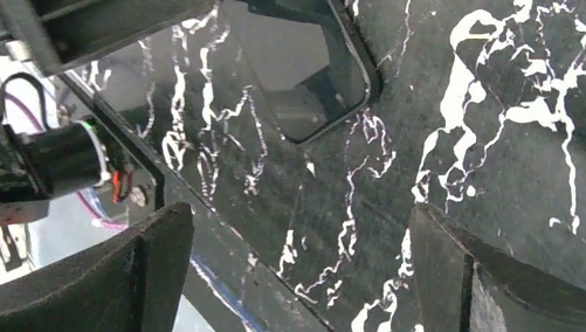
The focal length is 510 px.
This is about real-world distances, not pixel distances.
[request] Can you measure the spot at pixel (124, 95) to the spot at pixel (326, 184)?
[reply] Roughly 23.4 cm
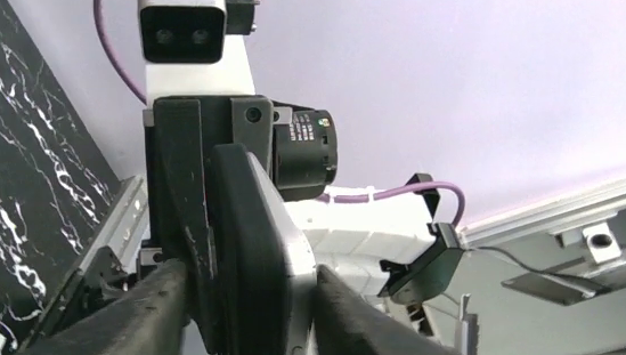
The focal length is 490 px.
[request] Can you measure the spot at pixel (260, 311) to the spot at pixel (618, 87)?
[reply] Roughly 78.0 cm
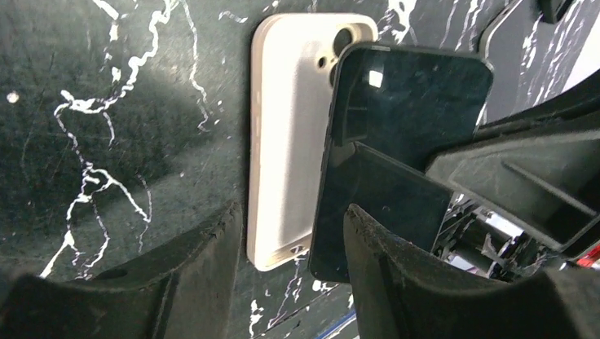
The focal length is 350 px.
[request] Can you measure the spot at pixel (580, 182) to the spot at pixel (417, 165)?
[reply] Roughly 7.9 cm
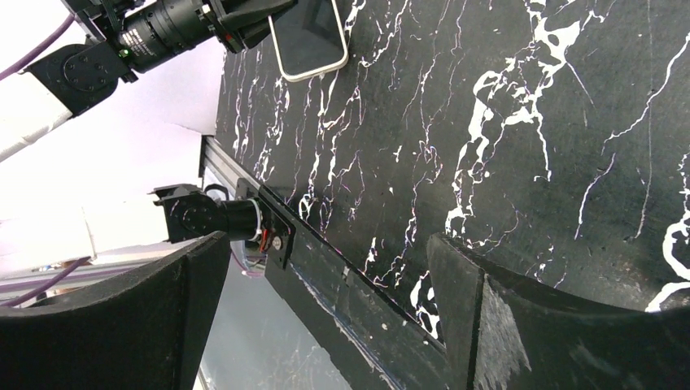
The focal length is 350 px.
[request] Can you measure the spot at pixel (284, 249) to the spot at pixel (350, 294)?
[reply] Roughly 14.3 cm
